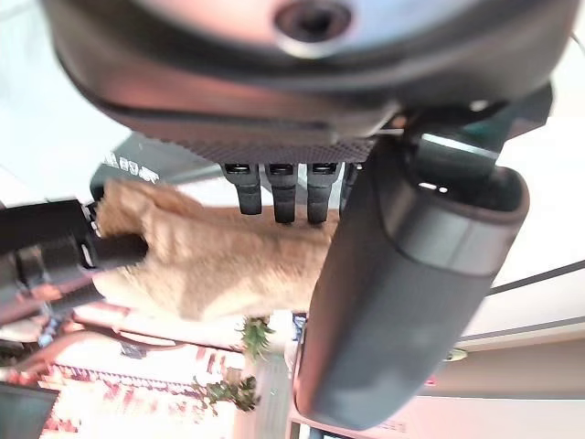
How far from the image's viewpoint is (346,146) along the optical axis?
84mm

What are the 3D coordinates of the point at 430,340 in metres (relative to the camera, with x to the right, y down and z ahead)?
(0.031, 0.027, 0.068)

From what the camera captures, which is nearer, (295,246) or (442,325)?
(442,325)

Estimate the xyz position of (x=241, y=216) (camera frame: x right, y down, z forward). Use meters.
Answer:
(-0.041, -0.010, 0.178)

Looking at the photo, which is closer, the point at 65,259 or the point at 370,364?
the point at 370,364

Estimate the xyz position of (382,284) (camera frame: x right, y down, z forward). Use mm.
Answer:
(17, 12, 63)

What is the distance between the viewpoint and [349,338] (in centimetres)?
7.4

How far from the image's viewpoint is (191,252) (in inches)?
6.54

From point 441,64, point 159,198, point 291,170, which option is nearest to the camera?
point 441,64

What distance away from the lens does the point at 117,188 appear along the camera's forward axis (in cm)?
18.0

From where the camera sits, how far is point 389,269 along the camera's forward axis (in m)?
0.061

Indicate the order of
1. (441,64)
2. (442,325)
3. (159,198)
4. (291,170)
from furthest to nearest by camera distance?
(159,198), (291,170), (442,325), (441,64)

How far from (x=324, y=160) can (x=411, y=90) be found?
0.052m

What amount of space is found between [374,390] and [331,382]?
13 mm

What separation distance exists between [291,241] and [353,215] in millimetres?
100

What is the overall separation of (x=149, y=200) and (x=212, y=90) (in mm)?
153

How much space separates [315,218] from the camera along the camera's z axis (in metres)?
0.174

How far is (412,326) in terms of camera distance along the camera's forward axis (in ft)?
0.217

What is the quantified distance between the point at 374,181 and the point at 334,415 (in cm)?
8.5

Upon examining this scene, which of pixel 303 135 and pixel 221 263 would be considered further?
pixel 221 263

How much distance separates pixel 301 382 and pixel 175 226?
0.117 meters

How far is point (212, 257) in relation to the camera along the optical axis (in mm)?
165

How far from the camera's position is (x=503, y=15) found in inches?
1.49
